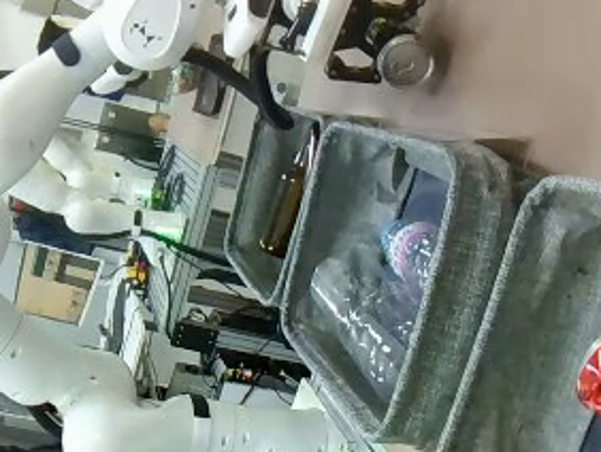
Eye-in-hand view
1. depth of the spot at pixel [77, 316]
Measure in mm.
around 3300 mm
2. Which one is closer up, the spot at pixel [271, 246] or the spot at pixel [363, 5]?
the spot at pixel [363, 5]
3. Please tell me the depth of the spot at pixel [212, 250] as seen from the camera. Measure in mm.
around 2300 mm
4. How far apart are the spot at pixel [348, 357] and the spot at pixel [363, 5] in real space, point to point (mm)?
around 343 mm
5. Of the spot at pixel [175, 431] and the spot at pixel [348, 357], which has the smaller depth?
the spot at pixel [348, 357]
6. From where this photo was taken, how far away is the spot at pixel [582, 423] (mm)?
around 460 mm
